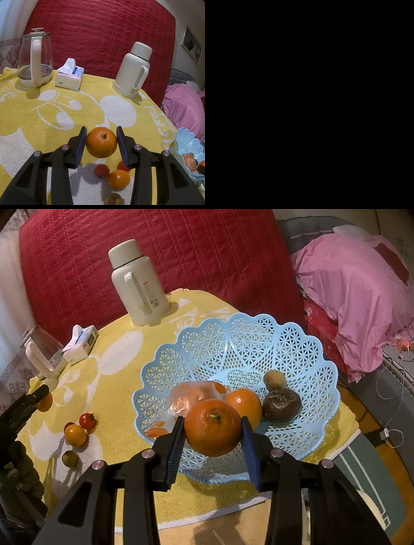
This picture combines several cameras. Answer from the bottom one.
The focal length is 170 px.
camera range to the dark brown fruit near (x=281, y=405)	6.2 inches.
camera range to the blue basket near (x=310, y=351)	6.9 inches.
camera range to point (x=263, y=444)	3.3 inches.
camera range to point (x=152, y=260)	29.9 inches.
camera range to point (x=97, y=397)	11.4 inches.
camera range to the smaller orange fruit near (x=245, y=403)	6.3 inches.
